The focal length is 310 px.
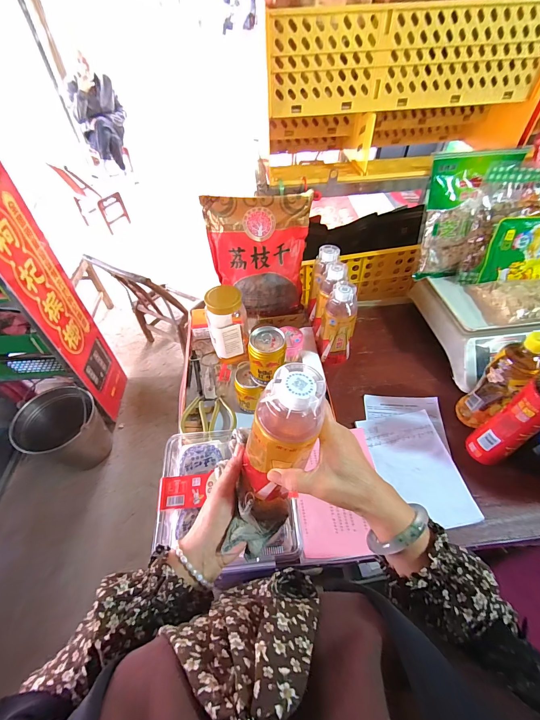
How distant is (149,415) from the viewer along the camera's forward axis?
149.4cm

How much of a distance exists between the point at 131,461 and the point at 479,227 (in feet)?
4.70

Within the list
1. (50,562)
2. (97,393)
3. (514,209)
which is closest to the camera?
(514,209)

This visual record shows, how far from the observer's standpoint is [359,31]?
0.48 meters

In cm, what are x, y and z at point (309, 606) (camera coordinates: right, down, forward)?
(3.1, 19.1, 22.7)

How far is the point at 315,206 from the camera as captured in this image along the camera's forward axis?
8.029 ft

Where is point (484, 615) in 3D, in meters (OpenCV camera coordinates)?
(0.191, 0.228, 0.260)

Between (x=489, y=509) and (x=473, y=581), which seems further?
(x=489, y=509)

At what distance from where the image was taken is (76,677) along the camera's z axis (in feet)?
0.78

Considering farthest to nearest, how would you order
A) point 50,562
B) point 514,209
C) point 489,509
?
point 50,562
point 514,209
point 489,509

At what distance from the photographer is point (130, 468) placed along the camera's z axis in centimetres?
132.4

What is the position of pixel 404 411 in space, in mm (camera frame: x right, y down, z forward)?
(256, 101, 581)

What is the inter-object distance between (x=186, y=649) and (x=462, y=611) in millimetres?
232

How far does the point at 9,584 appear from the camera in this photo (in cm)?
99.0

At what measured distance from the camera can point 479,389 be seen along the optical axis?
0.52 m

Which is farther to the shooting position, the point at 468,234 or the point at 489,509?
the point at 468,234

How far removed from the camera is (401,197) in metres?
2.15

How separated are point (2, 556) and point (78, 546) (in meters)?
0.22

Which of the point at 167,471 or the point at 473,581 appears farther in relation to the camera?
the point at 167,471

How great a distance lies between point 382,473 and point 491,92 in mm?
650

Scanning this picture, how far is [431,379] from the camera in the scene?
614 millimetres

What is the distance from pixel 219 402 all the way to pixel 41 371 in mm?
1091

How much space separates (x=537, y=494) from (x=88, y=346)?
4.790ft
